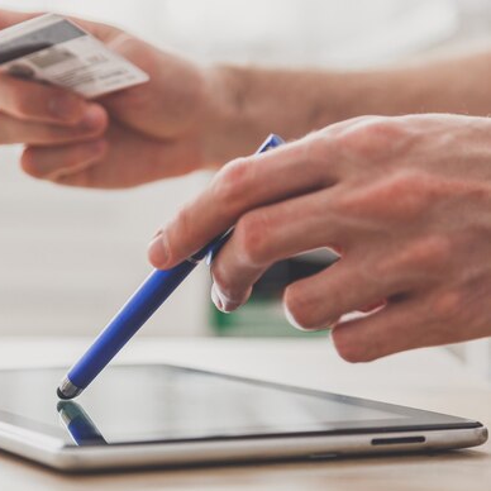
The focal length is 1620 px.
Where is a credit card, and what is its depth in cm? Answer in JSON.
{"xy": [60, 57], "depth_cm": 81.1}
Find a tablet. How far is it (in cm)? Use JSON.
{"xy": [158, 415], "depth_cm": 57.8}
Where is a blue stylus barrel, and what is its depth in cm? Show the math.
Pixel: (141, 309)
Endpoints: (62, 395), (282, 142)
Span in the image = √((282 − 62)² + (395 − 142)²) = 335 px
Real span ≈ 12.5 cm
Depth = focal length × real span ÷ span in the image = 1620 × 12.5 ÷ 335 = 60.4 cm
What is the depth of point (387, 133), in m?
0.564
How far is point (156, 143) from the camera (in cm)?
101.4
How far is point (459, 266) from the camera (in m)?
0.568
